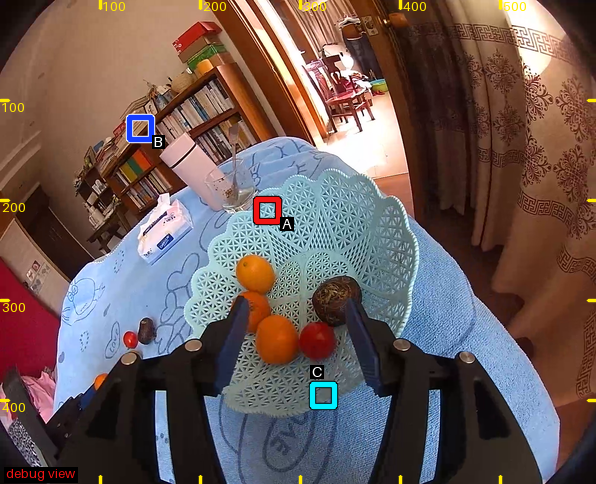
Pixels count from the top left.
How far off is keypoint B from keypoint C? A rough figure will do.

1713 millimetres.

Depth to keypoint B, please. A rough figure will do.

1141 millimetres.

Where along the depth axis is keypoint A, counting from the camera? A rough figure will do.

253 millimetres.

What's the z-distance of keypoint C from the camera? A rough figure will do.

106 millimetres.

